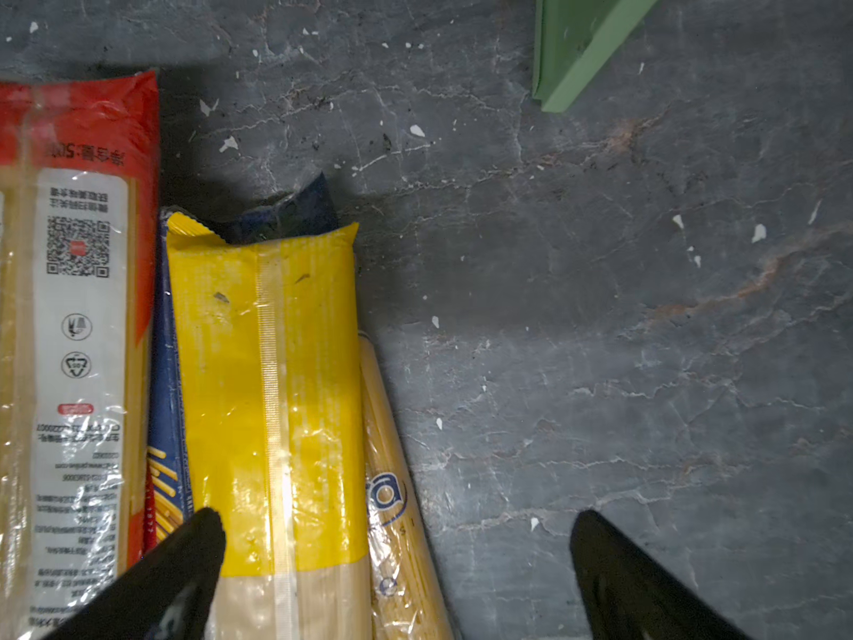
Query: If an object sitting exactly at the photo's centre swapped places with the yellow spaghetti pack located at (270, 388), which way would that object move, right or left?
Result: left
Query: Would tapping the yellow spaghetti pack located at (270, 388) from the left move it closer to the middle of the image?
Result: yes
